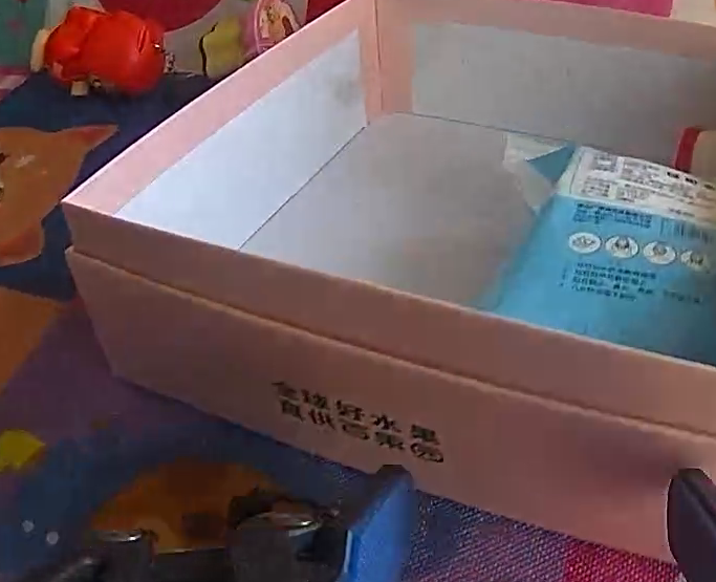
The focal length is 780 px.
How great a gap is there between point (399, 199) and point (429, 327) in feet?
0.54

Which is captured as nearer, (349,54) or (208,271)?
(208,271)

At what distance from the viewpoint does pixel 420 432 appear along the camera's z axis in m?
0.19

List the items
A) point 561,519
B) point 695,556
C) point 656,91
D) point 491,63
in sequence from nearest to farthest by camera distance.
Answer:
point 695,556 → point 561,519 → point 656,91 → point 491,63

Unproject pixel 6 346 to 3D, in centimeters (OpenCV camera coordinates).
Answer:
(-13.7, 2.0, 28.0)

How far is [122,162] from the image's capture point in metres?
0.23

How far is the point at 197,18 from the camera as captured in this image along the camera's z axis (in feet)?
1.49

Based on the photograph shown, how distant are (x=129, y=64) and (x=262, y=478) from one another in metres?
0.28

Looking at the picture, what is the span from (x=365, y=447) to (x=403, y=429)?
0.061 feet

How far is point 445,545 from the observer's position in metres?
0.20

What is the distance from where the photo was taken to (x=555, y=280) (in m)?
0.20

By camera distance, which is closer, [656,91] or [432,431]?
[432,431]

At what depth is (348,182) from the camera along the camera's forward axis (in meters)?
0.33

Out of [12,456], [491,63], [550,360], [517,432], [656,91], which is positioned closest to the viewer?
[550,360]

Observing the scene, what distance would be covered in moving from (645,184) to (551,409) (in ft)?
0.38

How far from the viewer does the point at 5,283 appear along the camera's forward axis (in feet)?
1.02

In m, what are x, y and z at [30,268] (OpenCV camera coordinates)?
(-0.143, -0.009, 0.317)

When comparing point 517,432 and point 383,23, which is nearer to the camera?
point 517,432

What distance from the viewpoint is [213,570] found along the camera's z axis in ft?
0.31

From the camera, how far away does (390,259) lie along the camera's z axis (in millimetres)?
283

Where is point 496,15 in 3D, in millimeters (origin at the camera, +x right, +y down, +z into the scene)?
(56, -119, 318)

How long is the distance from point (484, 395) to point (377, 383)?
0.03m
